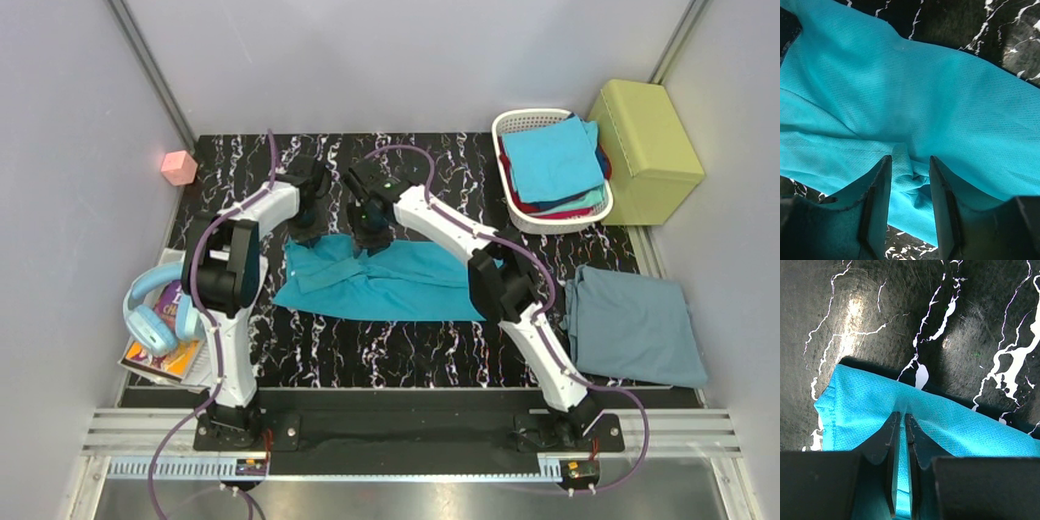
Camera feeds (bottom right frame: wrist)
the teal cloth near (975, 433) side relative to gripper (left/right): Right.
